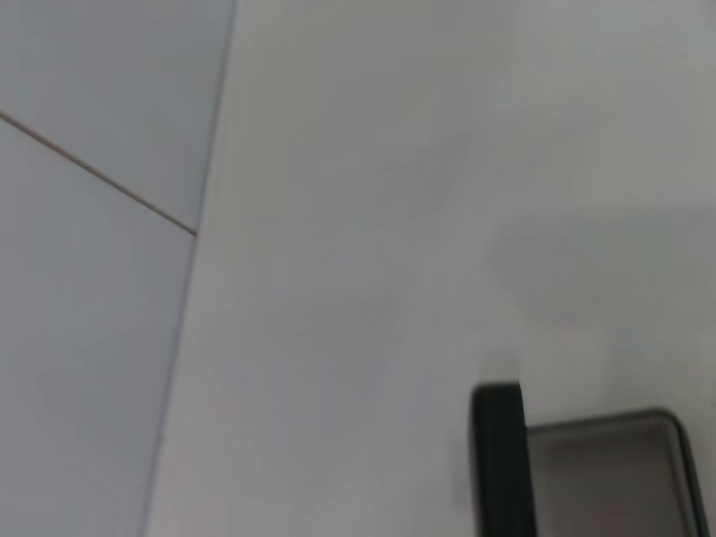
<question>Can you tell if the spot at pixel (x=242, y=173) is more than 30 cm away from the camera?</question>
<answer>Yes.</answer>
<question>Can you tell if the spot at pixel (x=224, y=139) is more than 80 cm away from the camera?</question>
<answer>No.</answer>
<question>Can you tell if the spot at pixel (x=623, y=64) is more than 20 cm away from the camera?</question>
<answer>Yes.</answer>
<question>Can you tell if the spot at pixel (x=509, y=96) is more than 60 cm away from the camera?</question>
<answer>No.</answer>
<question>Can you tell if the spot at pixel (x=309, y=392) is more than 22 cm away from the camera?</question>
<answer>Yes.</answer>
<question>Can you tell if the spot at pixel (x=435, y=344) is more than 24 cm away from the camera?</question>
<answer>Yes.</answer>
